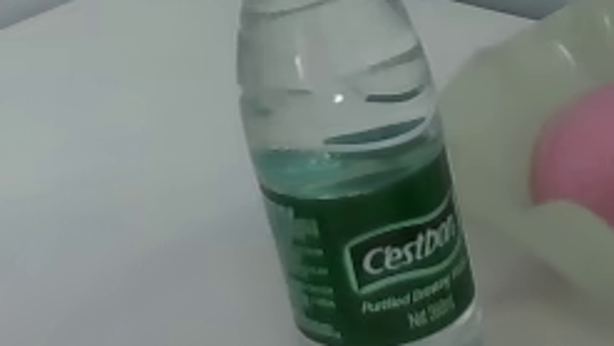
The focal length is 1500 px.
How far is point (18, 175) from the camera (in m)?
0.738
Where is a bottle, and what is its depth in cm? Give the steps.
Position in the image: (336, 88)
Edges: (252, 152), (435, 115)
Apparent size = √((435 − 252)² + (152 − 115)²) = 187 px
Actual size ≈ 5.6 cm
Depth = focal length × actual size / apparent size = 1500 × 5.6 / 187 = 44.9 cm
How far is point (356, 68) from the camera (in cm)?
43.9
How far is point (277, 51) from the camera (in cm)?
44.5
